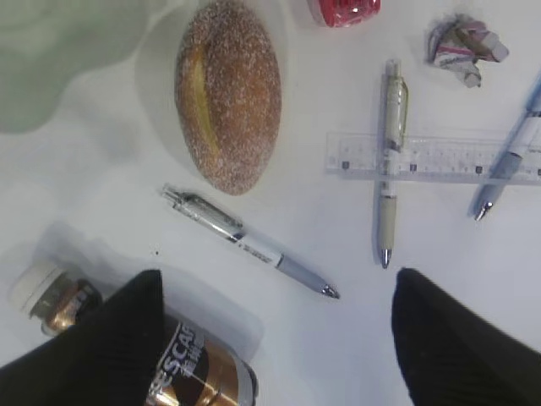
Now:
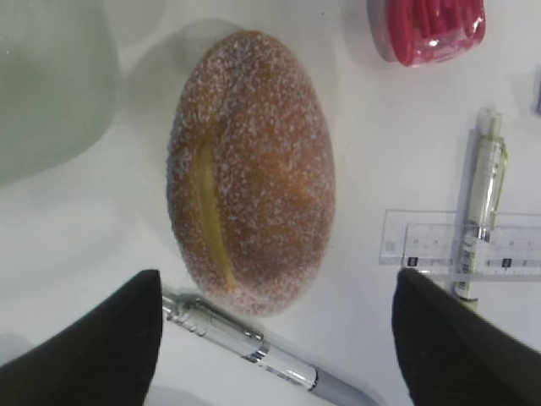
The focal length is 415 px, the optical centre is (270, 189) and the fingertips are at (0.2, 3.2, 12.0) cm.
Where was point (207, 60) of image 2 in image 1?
[199, 12]
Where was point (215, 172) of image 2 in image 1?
[205, 74]
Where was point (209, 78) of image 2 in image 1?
[200, 21]
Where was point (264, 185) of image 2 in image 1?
[233, 78]
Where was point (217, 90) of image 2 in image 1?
[205, 28]
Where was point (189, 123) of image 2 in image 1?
[188, 44]
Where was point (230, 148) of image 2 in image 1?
[213, 57]
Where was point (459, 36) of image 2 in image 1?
[365, 7]
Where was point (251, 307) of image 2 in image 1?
[230, 180]
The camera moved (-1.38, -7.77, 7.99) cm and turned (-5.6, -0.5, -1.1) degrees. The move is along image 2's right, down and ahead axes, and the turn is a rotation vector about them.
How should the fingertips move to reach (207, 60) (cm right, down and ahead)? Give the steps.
Same point in image 1: (199, 12)
Lens distortion: small
With the camera's turn undone = (199, 12) rotated by (5.6, 0.5, 1.1) degrees = (203, -39)
Shift in y = -39 - 60 = -99 px
Pixels from centre = -39 - 189 = -228 px
Depth = (focal length * move down - pixels from centre * move ahead) / shift = (415 * (-7.77) - (-228) * 7.99) / (-99) = (-3224.55 - (-1821.72)) / (-99) = -1402.83 / (-99) = 14.2 cm
Right of the camera = (x - centre x) * depth / focal length = (207 - 270) * 14.2 / 415 = -2.2 cm
Down from the camera = (y - centre y) * depth / focal length = (60 - 189) * 14.2 / 415 = -4.4 cm
Offset = (right, down, depth) - fingertips = (-2.2, -4.4, 14.2) - (0.2, 3.2, 12.0) = (-2.4, -7.6, 2.2) cm
Between the fingers? no
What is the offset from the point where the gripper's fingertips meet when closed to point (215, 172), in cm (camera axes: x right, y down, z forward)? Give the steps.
Same point in image 1: (205, 74)
Lens distortion: small
With the camera's turn undone = (205, 74) rotated by (5.6, 0.5, 1.1) degrees = (209, 28)
Shift in y = 28 - 172 = -144 px
Pixels from centre = 28 - 189 = -161 px
Depth = (focal length * move down - pixels from centre * move ahead) / shift = (415 * (-7.77) - (-161) * 7.99) / (-144) = (-3224.55 - (-1286.39)) / (-144) = -1938.16 / (-144) = 13.5 cm
Right of the camera = (x - centre x) * depth / focal length = (215 - 270) * 13.5 / 415 = -1.8 cm
Down from the camera = (y - centre y) * depth / focal length = (172 - 189) * 13.5 / 415 = -0.6 cm
Offset = (right, down, depth) - fingertips = (-1.8, -0.6, 13.5) - (0.2, 3.2, 12.0) = (-2.0, -3.8, 1.5) cm
Between the fingers? no
